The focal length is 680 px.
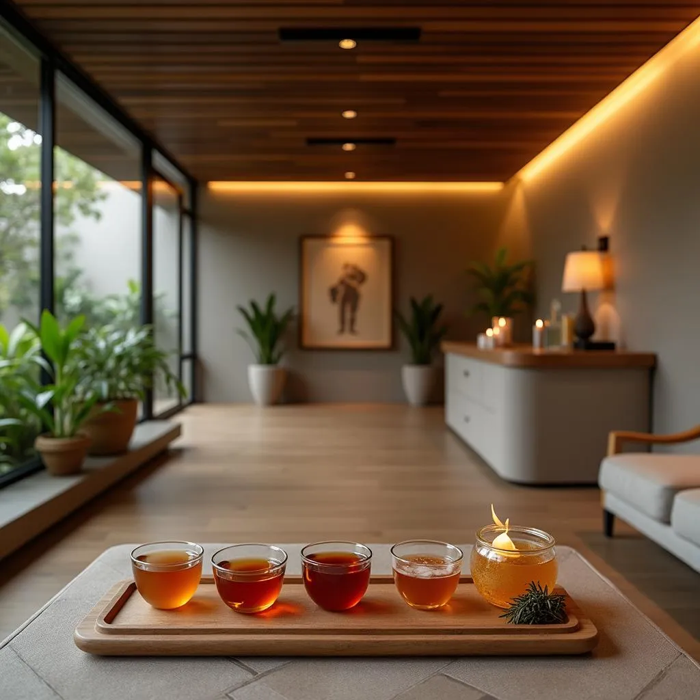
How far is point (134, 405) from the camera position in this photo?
4180mm

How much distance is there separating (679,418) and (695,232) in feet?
3.34

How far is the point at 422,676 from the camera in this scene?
0.78 metres

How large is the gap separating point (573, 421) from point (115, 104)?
386 centimetres

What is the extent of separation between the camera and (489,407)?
14.7ft

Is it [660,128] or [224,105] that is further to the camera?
[224,105]

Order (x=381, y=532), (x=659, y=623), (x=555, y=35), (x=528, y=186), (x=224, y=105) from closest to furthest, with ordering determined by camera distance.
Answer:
(x=659, y=623) → (x=381, y=532) → (x=555, y=35) → (x=224, y=105) → (x=528, y=186)

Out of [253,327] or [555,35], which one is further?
[253,327]

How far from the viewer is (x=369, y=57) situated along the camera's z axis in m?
4.04

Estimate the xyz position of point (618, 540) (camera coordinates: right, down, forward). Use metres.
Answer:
(1.18, 0.83, 2.97)

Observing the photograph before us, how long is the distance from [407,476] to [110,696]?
3.51 meters

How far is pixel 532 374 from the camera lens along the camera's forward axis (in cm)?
391

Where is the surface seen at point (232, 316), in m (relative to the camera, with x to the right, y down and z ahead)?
(-1.40, -0.40, 8.08)

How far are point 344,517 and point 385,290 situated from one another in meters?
5.11

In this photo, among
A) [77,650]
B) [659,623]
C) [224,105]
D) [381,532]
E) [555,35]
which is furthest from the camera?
[224,105]

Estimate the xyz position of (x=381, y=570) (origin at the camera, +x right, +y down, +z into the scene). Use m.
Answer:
(0.05, 0.38, 1.16)

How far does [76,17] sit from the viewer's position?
3510 mm

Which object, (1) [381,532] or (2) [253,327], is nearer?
(1) [381,532]

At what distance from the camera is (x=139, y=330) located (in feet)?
14.6

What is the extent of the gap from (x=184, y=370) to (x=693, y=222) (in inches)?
223

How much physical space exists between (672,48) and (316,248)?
15.8 ft

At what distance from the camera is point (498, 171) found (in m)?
7.29

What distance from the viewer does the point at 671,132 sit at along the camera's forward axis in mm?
3883
